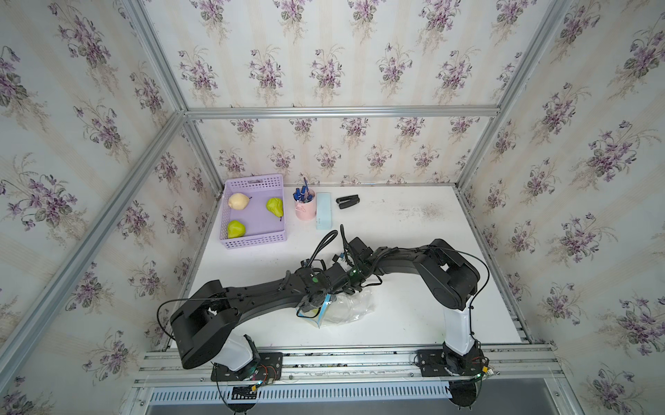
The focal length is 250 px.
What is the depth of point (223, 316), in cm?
41.9
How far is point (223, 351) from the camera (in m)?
0.52
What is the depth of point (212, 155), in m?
1.12
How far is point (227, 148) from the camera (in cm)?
109.9
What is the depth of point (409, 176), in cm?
125.2
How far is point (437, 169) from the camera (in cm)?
122.4
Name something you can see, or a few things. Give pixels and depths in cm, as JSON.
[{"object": "black stapler", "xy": [348, 201], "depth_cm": 113.4}, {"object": "blue pens bundle", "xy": [303, 195], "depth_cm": 107.5}]
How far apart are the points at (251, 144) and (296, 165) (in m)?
0.22
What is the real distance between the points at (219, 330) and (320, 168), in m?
0.89
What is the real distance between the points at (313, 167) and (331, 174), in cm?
9.5
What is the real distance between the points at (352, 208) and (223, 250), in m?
0.56
